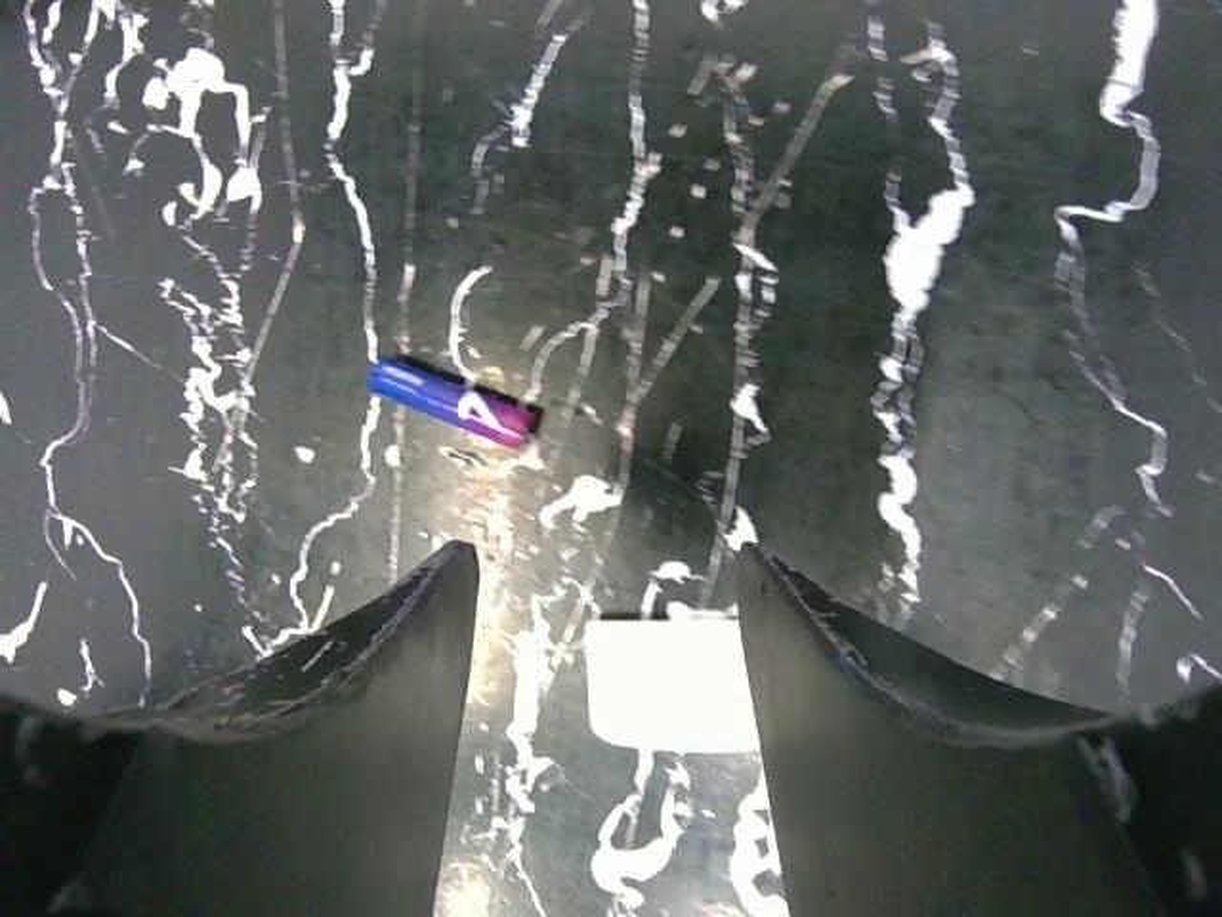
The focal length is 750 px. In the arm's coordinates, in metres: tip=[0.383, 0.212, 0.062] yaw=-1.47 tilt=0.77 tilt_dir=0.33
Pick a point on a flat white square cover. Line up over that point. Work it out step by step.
Flat white square cover: at (663, 684)
Where the gripper would land: (650, 518)
Error right in the image ≈ 0.004 m
Error up in the image ≈ -0.045 m
Image right, in the arm's axes = (cos(yaw), sin(yaw)) = (cos(-1.47), sin(-1.47)) = (0.101, -0.995)
Image up, in the arm's axes = (-sin(yaw), cos(yaw)) = (0.995, 0.101)
Move = error right × image right + error up × image up = 0.004 × (0.101, -0.995) + (-0.045) × (0.995, 0.101) = (-0.044, -0.009) m
Goal = tip + move = (0.383, 0.212) + (-0.044, -0.009) = (0.339, 0.203) m
Distance to move = √((-0.044)² + (-0.009)²) = 0.045 m
Lined up already (within 0.02 m)? 0.045 ≥ 0.02, so no
